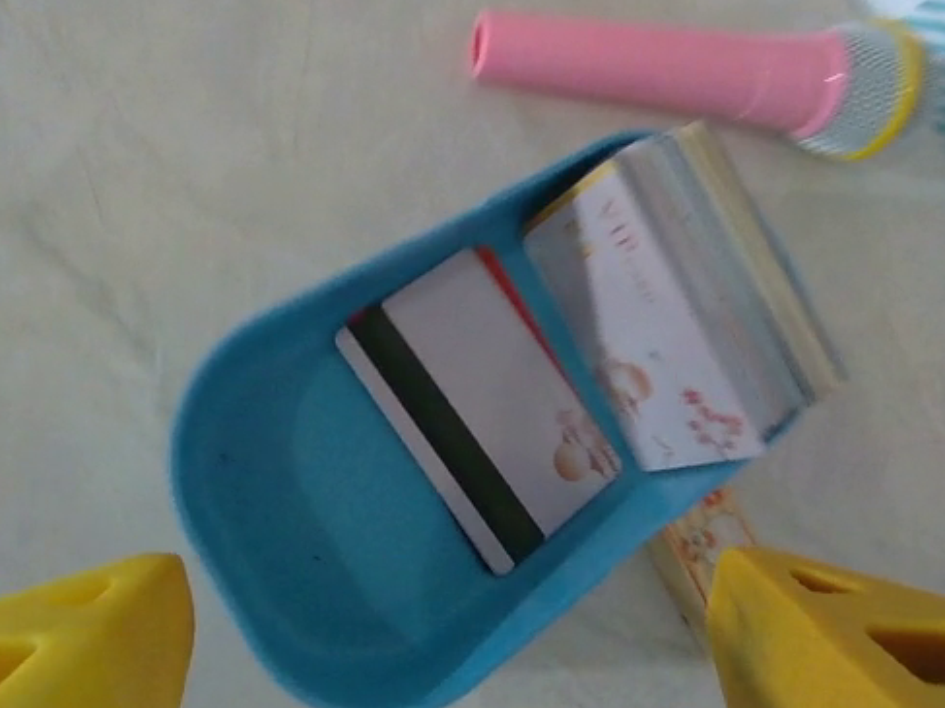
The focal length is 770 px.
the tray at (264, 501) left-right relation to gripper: left
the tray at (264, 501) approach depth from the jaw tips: 10 centimeters
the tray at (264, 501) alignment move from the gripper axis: left 5 centimeters, then down 7 centimeters
